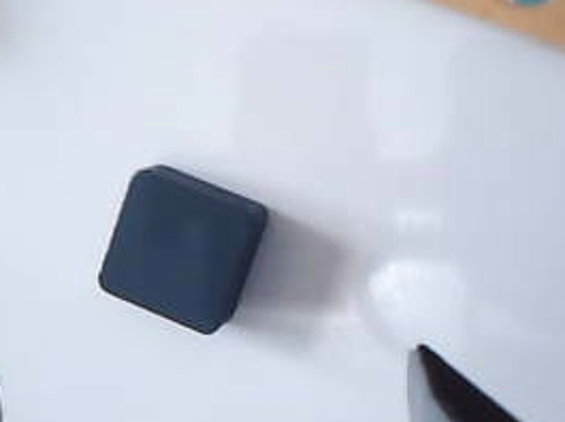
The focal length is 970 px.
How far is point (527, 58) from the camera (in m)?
0.21
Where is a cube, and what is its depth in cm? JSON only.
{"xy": [184, 248], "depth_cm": 22.4}
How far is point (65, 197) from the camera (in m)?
0.24
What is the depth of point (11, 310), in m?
0.25
